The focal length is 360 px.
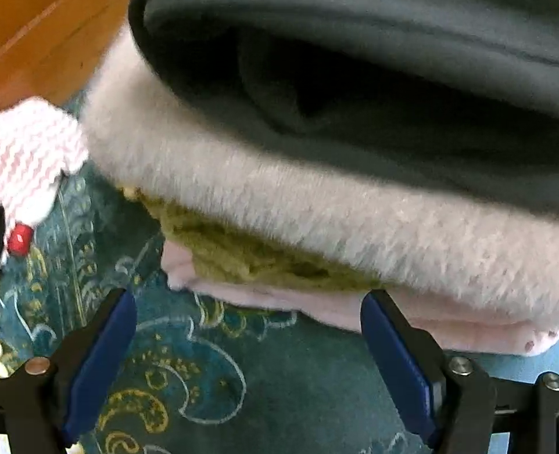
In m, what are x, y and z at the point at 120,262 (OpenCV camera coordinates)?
(-0.139, 0.033, 0.292)

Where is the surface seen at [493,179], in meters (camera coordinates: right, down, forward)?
(0.077, -0.015, 0.112)

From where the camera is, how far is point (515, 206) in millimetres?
117

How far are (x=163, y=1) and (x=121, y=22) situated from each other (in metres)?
0.44

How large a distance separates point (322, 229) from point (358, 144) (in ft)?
0.11

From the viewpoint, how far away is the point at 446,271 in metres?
0.12

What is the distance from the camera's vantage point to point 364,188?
0.416 feet

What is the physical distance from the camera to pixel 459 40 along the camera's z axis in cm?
7.6

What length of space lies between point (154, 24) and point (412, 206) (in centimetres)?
10.6

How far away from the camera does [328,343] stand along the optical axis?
244mm

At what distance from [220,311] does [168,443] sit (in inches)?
4.44

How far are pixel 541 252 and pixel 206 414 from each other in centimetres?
23.0

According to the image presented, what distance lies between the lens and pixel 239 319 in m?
0.26

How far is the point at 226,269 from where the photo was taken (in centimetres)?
21.0

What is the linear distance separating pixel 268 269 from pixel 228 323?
79 millimetres

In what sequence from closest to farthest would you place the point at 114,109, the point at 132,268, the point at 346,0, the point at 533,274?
1. the point at 346,0
2. the point at 533,274
3. the point at 114,109
4. the point at 132,268

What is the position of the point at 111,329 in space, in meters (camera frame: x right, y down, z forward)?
(-0.047, 0.030, 0.090)

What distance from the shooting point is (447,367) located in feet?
0.26

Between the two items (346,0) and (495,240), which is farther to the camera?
(495,240)

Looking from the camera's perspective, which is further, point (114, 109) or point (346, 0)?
point (114, 109)

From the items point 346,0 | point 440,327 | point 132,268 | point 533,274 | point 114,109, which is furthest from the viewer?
point 132,268

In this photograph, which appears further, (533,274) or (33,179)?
(33,179)

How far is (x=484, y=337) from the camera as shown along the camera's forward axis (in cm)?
22.2
